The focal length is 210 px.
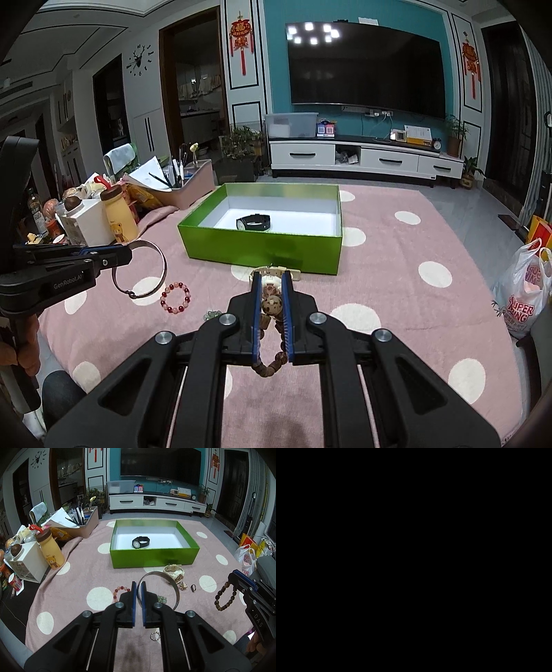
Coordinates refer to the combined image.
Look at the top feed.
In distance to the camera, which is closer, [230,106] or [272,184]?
[272,184]

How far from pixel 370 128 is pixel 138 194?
212.7 centimetres

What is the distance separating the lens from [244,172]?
6.207ft

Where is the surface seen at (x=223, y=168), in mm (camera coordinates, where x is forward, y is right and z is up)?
(1899, -459, 514)

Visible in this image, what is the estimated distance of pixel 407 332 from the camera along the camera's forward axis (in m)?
0.210

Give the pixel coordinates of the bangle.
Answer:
(159,272)

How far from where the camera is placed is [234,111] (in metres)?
2.047

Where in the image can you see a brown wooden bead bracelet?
(273, 305)

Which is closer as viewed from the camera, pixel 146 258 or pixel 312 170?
pixel 146 258

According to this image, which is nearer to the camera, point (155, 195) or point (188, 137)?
point (155, 195)

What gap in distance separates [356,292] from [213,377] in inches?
11.15

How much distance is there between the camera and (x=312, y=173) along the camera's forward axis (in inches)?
77.50

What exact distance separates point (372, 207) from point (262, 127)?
189.8cm

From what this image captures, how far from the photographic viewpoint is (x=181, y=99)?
3274mm

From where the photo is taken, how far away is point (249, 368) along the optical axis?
20.0cm

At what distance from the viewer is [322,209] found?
1.591ft

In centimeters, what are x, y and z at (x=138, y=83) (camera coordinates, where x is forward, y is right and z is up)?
(201.4, -185.4, 193.1)

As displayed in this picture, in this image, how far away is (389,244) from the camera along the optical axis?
0.371 meters

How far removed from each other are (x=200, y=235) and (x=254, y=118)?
2.054 meters
